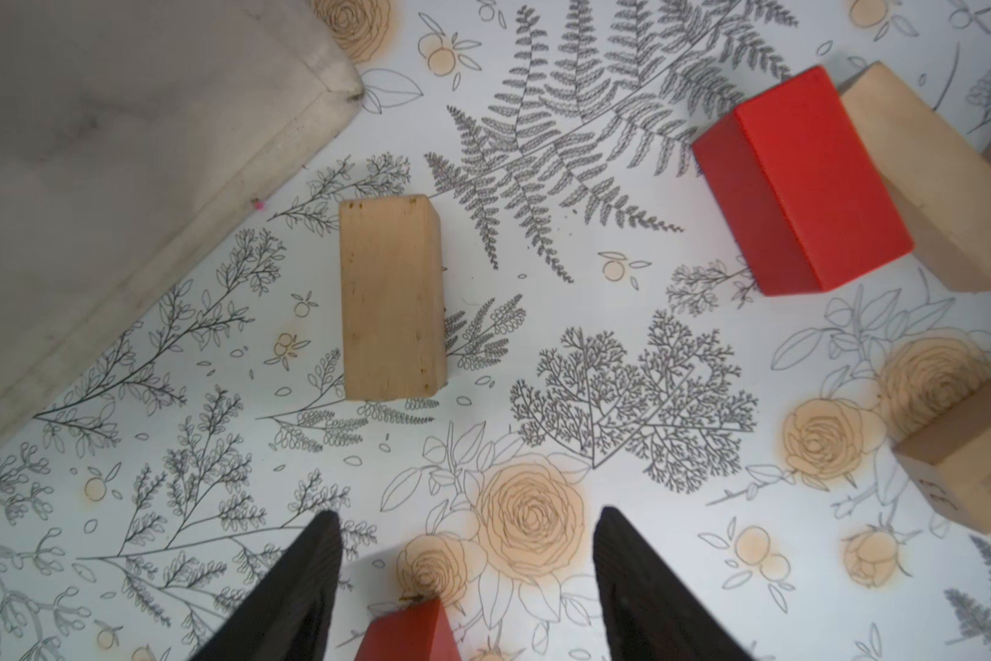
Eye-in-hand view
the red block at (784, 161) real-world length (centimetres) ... 5.8
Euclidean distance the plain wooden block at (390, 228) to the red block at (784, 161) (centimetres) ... 12.0
